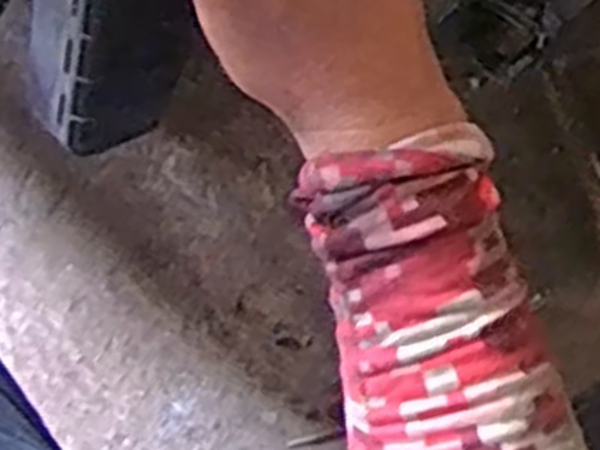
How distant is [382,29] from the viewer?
0.300 metres

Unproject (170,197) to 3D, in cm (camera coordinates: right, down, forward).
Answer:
(-12.2, -2.6, 102.3)

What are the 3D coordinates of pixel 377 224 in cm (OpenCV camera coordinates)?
(2.2, 0.0, 30.8)

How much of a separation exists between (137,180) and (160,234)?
2.37 inches

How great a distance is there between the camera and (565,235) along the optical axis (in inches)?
37.53

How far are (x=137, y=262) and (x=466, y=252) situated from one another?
711mm

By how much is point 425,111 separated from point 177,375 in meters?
0.672

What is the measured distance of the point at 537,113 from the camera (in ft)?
3.249

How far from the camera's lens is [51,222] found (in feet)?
3.337

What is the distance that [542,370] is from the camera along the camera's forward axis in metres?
0.323

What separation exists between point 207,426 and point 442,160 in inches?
25.88

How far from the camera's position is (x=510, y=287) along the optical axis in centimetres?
32.1

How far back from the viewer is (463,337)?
0.312 m

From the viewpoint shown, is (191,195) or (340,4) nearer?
(340,4)

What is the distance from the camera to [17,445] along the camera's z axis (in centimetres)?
61.4

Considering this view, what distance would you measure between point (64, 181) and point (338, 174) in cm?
76.1

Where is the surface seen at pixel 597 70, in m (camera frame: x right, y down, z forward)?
(0.285, -0.148, 1.020)

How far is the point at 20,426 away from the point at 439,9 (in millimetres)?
338

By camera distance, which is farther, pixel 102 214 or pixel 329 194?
pixel 102 214

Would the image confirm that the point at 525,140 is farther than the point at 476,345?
Yes

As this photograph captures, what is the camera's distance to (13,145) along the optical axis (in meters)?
1.044
